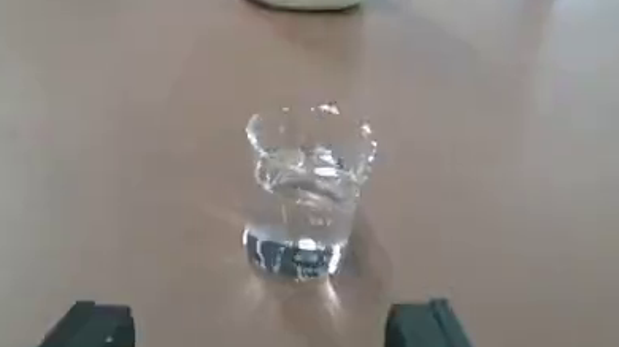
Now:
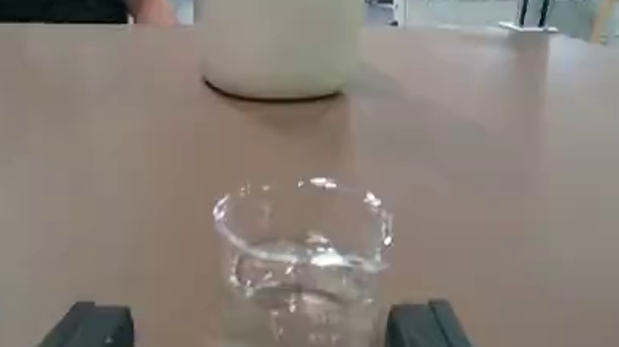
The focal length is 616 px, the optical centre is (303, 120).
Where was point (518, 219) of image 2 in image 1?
[491, 140]
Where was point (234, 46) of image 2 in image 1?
out of view
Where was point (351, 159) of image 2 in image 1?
[361, 75]
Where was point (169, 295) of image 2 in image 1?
[205, 180]
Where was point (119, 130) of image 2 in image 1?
[161, 31]
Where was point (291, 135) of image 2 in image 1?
[309, 47]
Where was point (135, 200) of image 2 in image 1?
[177, 99]
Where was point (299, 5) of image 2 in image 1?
out of view
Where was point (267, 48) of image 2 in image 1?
out of view
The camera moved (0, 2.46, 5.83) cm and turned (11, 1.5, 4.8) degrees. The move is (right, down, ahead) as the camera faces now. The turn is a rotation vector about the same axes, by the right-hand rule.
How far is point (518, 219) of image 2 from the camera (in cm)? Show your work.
Match in image 1: (491, 140)
Lens distortion: small
With the camera's turn undone = (491, 140) rotated by (-11, -1.5, -4.8) degrees = (484, 244)
Shift in x = 484 - 518 = -34 px
Pixels from centre = 484 - 303 = 181 px
Depth = (focal length * move right - pixels from centre * move ahead) / shift = (616 * 0 - 181 * 5.83) / (-34) = (0 - 1055.23) / (-34) = -1055.23 / (-34) = 31.0 cm
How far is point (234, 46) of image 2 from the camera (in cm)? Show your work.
Match in image 1: out of view, so can't triangulate
Depth by eye ~ 45.5 cm
